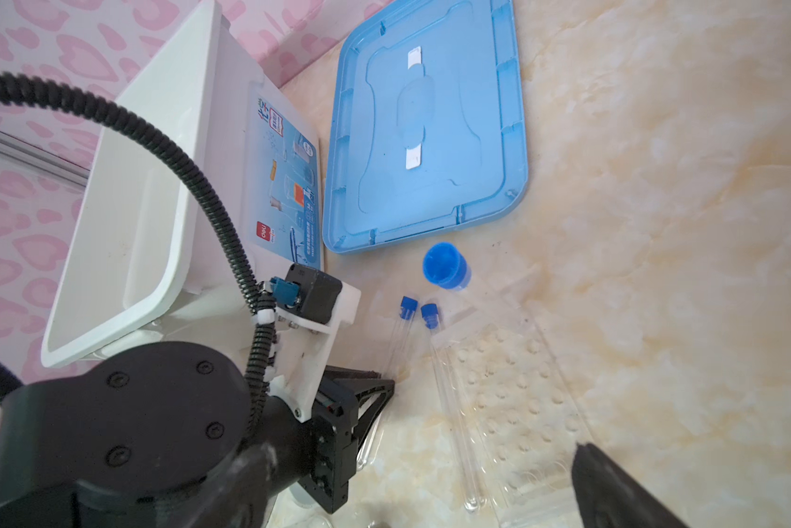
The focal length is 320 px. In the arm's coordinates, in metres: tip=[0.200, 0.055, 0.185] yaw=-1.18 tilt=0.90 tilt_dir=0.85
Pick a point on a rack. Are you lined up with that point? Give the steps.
Rack: at (521, 405)
Spot straight below the gripper: (530, 418)
Error right in the image ≈ -0.005 m
Error up in the image ≈ 0.010 m
Image right, in the arm's axes = (cos(yaw), sin(yaw)) = (cos(-1.18), sin(-1.18)) = (0.381, -0.925)
Image up, in the arm's axes = (-sin(yaw), cos(yaw)) = (0.925, 0.381)
Move = error right × image right + error up × image up = -0.005 × (0.381, -0.925) + 0.010 × (0.925, 0.381) = (0.007, 0.008) m
New position = tip + move = (0.200, 0.055) + (0.007, 0.008) = (0.207, 0.063) m
Distance to move = √(0.007² + 0.008²) = 0.011 m
Lined up (within 0.02 m)? 0.011 < 0.02, so yes
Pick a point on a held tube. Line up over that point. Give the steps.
Held tube: at (399, 336)
Spot straight below the gripper: (530, 418)
Error right in the image ≈ -0.118 m
Error up in the image ≈ 0.069 m
Image right, in the arm's axes = (cos(yaw), sin(yaw)) = (cos(-1.18), sin(-1.18)) = (0.381, -0.925)
Image up, in the arm's axes = (-sin(yaw), cos(yaw)) = (0.925, 0.381)
Move = error right × image right + error up × image up = -0.118 × (0.381, -0.925) + 0.069 × (0.925, 0.381) = (0.019, 0.135) m
New position = tip + move = (0.200, 0.055) + (0.019, 0.135) = (0.219, 0.190) m
Distance to move = √(0.019² + 0.135²) = 0.136 m
Already lined up (within 0.02 m)? 0.136 ≥ 0.02, so no
